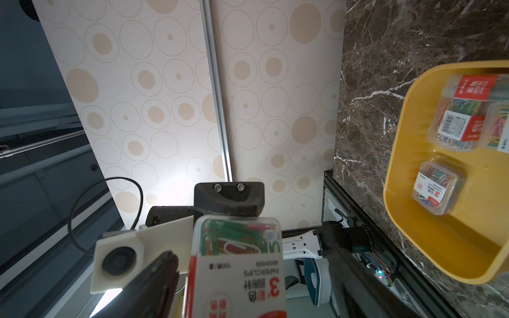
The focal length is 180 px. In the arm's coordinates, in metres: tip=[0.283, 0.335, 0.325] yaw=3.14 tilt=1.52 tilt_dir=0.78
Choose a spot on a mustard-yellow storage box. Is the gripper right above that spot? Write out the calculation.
Mustard-yellow storage box: pixel (441, 248)
Spot straight below the gripper: (263, 258)
Gap right in the image: about 0.032 m
Gap up in the image: about -0.184 m, after correcting for the viewing angle (in raw pixels, the point is above the landing spot)
Image right, in the arm's axes = (cos(yaw), sin(yaw)) = (cos(3.14), sin(3.14)) = (-1.000, 0.002)
Image up, in the arm's axes = (-sin(yaw), cos(yaw)) = (-0.002, -1.000)
Move = gap right * image right + gap up * image up = 0.032 * (-1.000, 0.002) + (-0.184) * (-0.002, -1.000) = (-0.032, 0.184) m
Target = tip + move = (0.283, 0.335) + (-0.032, 0.184) = (0.251, 0.519) m
Length of the move = sqrt((-0.032)^2 + 0.184^2) = 0.187 m
Lined up (within 0.02 m)? 0.187 >= 0.02, so no
